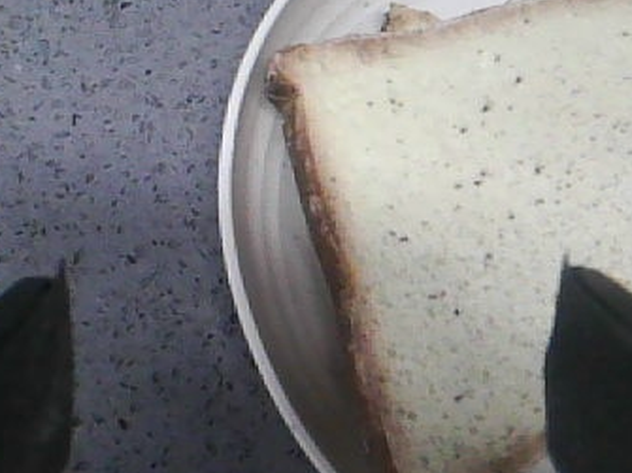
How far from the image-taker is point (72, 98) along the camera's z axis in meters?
0.247

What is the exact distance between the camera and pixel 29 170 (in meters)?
0.240

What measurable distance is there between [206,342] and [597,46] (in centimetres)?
12.4

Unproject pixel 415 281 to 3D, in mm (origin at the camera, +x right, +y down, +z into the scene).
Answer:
(23, 10, 212)

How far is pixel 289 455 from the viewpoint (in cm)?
24.0

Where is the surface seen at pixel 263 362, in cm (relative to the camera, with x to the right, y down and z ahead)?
(-1.2, 2.8, 21.6)

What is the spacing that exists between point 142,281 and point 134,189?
25 mm

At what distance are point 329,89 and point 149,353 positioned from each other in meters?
0.080

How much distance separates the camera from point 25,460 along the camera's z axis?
0.317 ft

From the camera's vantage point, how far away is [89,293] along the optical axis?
0.237 m

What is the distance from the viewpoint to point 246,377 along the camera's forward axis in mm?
242

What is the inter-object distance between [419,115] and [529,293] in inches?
1.89

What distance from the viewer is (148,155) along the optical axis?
24.9 centimetres

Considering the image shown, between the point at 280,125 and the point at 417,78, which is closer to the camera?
the point at 417,78

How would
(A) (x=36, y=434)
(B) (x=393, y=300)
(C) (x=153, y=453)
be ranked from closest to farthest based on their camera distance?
(A) (x=36, y=434) < (B) (x=393, y=300) < (C) (x=153, y=453)

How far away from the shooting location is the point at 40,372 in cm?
9.9

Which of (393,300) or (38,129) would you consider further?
(38,129)

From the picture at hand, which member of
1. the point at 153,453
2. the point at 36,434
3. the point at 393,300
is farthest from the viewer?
the point at 153,453

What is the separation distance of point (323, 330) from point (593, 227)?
2.82 inches

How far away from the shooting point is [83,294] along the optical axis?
236 mm

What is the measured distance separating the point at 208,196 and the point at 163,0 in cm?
6.0

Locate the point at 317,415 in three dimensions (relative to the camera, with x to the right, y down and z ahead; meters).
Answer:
(0.000, 0.041, 0.223)

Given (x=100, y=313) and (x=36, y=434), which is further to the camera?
(x=100, y=313)
